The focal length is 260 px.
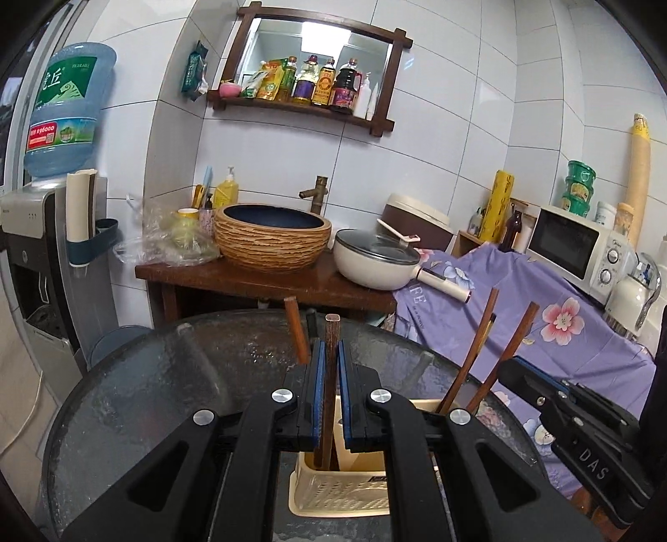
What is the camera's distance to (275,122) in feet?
2.88

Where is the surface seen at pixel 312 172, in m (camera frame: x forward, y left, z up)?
(0.991, 0.087, 0.445)

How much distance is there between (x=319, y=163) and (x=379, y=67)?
0.55 m

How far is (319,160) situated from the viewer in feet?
3.19

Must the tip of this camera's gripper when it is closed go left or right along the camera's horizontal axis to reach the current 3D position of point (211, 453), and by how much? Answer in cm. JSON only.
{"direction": "left", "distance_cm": 3.5}

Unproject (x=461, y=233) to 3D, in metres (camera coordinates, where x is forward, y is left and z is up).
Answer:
(1.178, -0.658, 0.241)

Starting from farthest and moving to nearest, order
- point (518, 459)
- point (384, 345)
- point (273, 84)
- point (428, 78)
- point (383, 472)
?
1. point (428, 78)
2. point (273, 84)
3. point (384, 345)
4. point (383, 472)
5. point (518, 459)

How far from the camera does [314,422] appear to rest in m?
0.07

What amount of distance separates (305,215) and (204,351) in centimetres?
67.1

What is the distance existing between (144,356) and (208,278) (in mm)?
330

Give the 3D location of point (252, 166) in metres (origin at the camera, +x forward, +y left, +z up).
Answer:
(0.942, 0.331, 0.468)

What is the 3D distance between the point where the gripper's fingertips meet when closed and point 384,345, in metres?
0.43

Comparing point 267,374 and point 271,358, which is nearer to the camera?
point 267,374

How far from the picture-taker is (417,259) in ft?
2.50

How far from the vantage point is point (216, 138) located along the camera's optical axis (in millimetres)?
861

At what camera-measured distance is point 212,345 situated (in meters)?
0.42

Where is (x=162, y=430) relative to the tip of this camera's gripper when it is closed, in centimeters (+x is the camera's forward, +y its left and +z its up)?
(10.4, 22.1, -16.1)

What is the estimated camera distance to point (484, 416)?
1.207 feet

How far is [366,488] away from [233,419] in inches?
5.71

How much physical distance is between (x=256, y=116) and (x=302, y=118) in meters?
0.19

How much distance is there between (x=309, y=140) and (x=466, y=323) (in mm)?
895

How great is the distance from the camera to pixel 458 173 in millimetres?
1067

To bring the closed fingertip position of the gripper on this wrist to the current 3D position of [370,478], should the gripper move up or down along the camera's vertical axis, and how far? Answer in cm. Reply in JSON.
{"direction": "down", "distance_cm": 9.8}

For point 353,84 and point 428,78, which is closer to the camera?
point 353,84

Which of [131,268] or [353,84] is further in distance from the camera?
[353,84]

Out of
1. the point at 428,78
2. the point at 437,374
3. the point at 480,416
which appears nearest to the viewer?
the point at 480,416

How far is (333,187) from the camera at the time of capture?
103.2cm
